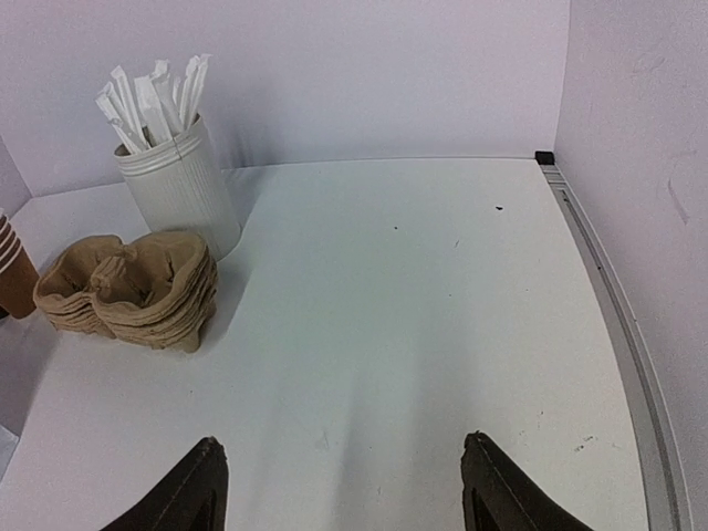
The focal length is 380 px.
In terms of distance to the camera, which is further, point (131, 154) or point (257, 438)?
point (131, 154)

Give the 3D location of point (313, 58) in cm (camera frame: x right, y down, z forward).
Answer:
(-4.6, -29.6, 48.5)

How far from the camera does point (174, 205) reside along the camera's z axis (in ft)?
1.220

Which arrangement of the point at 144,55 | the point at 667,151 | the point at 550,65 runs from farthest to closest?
the point at 144,55 > the point at 550,65 > the point at 667,151

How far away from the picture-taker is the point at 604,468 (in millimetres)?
201

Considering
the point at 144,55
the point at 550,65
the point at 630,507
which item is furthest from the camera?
the point at 144,55

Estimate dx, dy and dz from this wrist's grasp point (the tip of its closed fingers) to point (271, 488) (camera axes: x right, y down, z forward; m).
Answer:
(-0.052, 0.104, 0.140)

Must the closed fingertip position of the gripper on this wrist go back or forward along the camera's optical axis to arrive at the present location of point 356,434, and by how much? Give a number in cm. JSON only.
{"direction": "forward", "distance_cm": 16.5}

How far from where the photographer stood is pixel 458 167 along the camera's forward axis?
0.508 m

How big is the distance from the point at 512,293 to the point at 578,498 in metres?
0.192

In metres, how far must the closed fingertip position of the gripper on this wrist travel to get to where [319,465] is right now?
0.175

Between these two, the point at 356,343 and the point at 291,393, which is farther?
the point at 356,343

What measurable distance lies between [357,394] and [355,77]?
427mm

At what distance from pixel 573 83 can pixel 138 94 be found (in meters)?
0.537

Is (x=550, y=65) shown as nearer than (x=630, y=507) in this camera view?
No

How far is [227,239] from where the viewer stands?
41.7cm

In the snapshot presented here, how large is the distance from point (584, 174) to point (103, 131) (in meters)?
0.806

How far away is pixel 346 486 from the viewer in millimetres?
230

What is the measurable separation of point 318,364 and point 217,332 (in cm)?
10.9

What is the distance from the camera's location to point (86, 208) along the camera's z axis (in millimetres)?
601

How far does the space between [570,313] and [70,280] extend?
513mm

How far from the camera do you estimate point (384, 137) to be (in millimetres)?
559

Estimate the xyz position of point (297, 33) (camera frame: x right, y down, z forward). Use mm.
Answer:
(-68, -325, 461)

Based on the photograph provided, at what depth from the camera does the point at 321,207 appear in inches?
18.70

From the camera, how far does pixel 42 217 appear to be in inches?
24.52

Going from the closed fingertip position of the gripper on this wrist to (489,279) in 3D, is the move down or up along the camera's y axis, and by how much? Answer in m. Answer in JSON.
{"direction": "up", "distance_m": 0.040}

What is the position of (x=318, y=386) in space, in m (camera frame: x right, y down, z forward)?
(-0.022, 0.096, 0.292)
